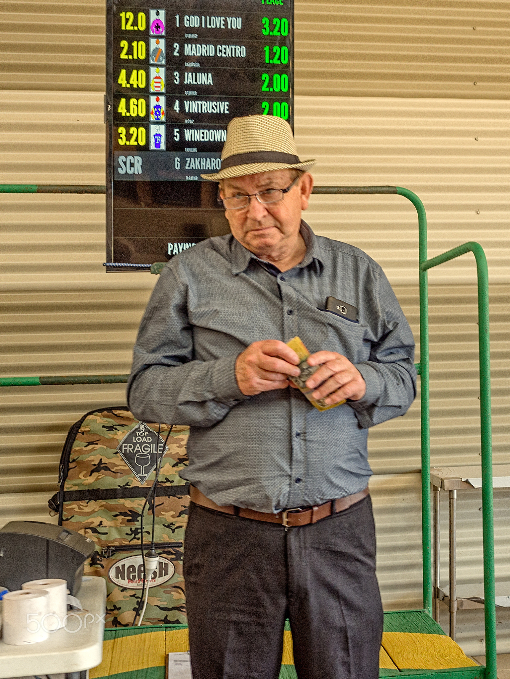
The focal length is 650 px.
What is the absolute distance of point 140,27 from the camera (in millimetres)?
2371

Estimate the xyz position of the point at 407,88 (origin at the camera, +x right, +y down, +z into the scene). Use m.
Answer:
(0.72, -1.18, 3.03)

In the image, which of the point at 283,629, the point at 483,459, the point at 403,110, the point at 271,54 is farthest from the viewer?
the point at 403,110

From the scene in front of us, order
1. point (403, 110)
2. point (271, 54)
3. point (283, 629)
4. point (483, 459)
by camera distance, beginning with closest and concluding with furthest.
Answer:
point (283, 629)
point (483, 459)
point (271, 54)
point (403, 110)

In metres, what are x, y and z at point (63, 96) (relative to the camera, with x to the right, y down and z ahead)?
(-0.84, -1.06, 2.83)

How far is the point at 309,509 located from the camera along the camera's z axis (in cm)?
141

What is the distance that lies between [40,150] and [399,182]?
1.62 meters

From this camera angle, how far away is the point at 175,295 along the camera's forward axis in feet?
4.92

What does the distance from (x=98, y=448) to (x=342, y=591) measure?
1429 mm

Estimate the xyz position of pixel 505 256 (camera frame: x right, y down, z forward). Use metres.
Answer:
(1.19, -0.39, 3.08)

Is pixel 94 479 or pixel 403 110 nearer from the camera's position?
pixel 94 479

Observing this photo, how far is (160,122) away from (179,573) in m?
1.72

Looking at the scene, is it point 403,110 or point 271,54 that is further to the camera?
point 403,110

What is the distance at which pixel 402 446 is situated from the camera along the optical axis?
3002 millimetres

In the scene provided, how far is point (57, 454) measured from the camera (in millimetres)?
2809

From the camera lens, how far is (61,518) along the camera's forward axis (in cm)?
253

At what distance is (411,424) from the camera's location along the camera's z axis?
3012mm

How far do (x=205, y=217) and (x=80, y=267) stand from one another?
0.74 m

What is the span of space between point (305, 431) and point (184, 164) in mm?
1327

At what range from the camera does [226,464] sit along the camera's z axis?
142 cm

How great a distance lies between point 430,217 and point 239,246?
5.68 feet

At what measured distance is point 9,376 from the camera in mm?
2814

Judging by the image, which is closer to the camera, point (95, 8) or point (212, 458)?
point (212, 458)
